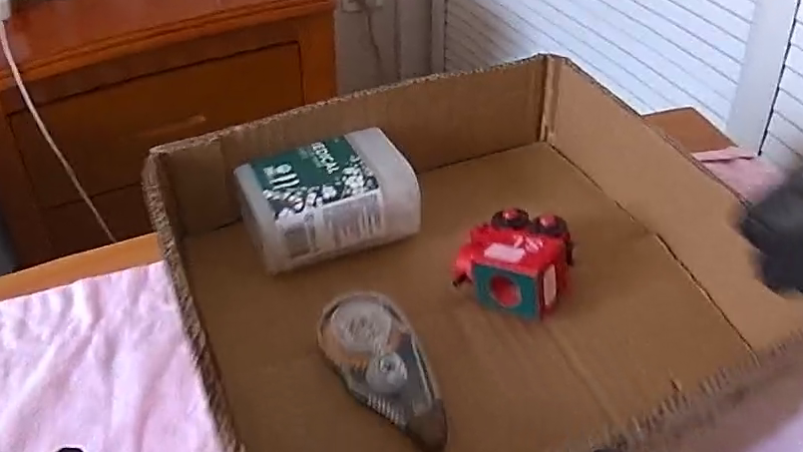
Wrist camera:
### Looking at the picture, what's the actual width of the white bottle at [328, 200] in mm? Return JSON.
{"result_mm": 89}

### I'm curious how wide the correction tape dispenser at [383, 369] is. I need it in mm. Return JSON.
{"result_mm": 37}

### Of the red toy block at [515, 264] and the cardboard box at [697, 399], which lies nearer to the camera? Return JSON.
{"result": "cardboard box"}

